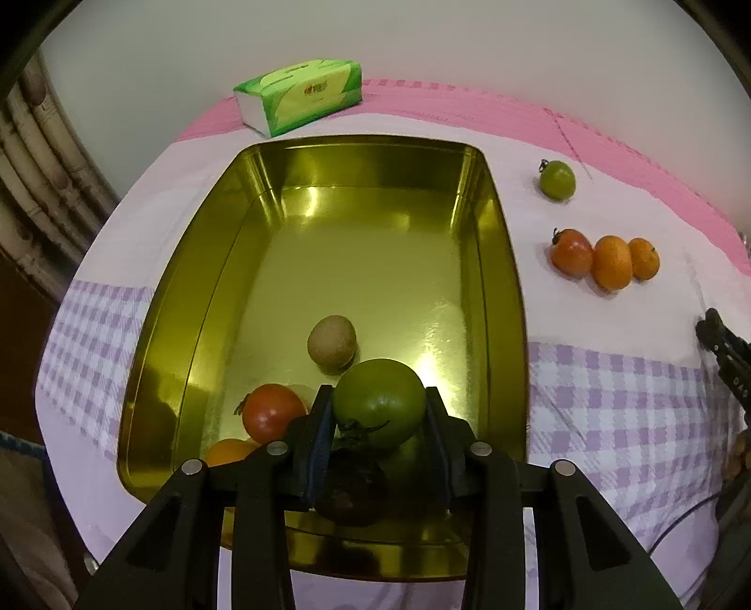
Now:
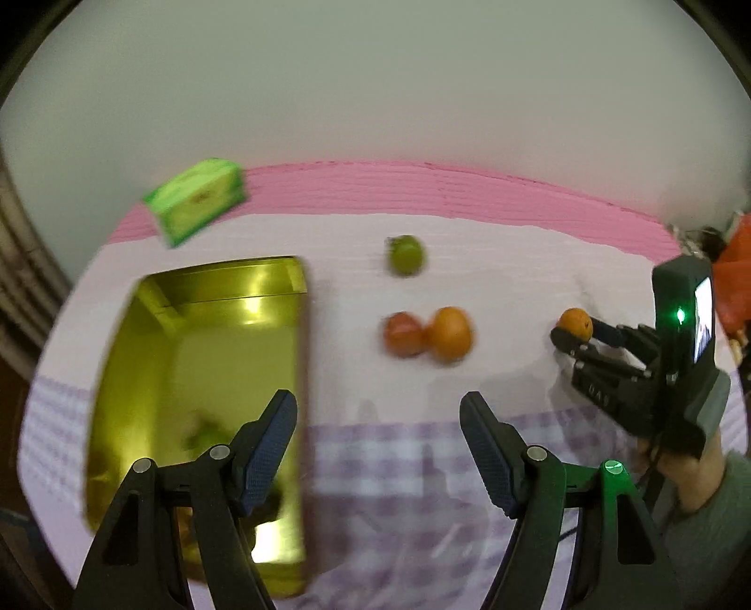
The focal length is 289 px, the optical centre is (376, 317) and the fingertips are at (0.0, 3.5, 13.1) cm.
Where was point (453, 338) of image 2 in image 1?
[620, 267]
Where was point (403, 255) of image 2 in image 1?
[558, 177]
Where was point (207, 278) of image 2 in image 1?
[339, 156]
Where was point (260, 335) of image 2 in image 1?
[403, 233]
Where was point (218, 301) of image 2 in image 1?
[348, 188]
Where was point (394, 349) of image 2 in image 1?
[561, 266]
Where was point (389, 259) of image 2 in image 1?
[539, 180]
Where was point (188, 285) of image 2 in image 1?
[309, 164]
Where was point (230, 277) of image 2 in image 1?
[374, 158]
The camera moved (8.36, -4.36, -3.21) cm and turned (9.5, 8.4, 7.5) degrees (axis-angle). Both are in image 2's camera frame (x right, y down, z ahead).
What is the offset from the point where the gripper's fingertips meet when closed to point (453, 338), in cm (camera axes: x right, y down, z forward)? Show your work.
Match in image 1: (620, 267)
Lens distortion: too large to triangulate
Depth ≈ 19.5 cm
Right of the camera = (x - centre x) × depth / focal length = (453 - 376) × 19.5 / 289 = 5.2 cm
Down from the camera = (y - centre y) × depth / focal length = (338 - 317) × 19.5 / 289 = 1.4 cm
From the fingertips = (right, down, depth) - fingertips = (5.2, 1.4, 19.5) - (0.0, 3.5, 13.1) = (5.2, -2.1, 6.4) cm
Is that point where the fingertips would close? no
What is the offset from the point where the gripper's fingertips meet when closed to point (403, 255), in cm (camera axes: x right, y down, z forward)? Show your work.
Match in image 1: (558, 177)
Lens distortion: too large to triangulate
Depth ≈ 25.2 cm
Right of the camera ≈ 2.4 cm
Down from the camera ≈ -5.6 cm
From the fingertips = (right, down, depth) - fingertips = (2.4, -5.6, 25.2) - (0.0, 3.5, 13.1) = (2.4, -9.1, 12.1) cm
Is that point where the fingertips would close? no
